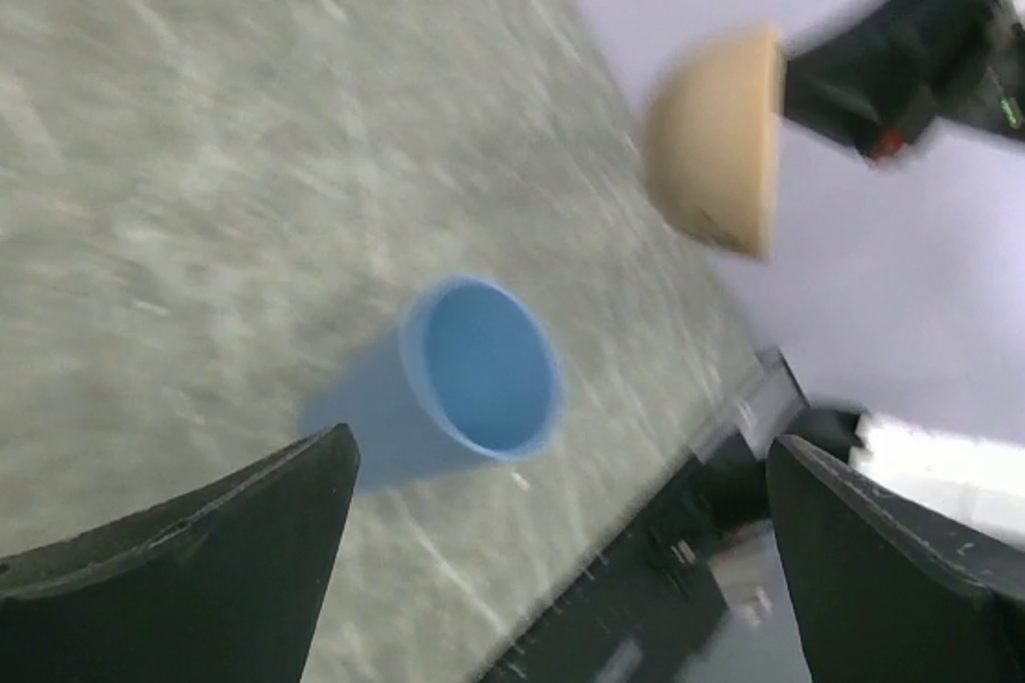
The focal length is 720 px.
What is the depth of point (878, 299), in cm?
79.5
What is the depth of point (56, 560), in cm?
8.0
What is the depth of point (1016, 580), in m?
0.073
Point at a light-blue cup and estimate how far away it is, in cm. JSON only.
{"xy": [460, 391], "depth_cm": 38.2}
